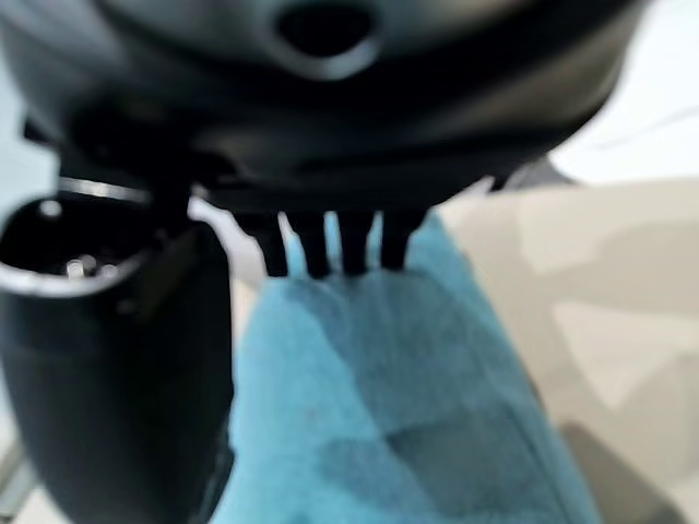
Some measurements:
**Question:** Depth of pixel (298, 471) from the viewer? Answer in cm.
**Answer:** Around 12.7 cm.

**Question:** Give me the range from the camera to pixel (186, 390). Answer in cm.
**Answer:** Its depth is about 7.1 cm.

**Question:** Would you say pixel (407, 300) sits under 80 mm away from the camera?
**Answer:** No.

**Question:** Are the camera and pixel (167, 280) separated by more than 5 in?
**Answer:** No.

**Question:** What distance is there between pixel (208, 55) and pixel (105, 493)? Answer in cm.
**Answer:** My estimate is 7.9 cm.

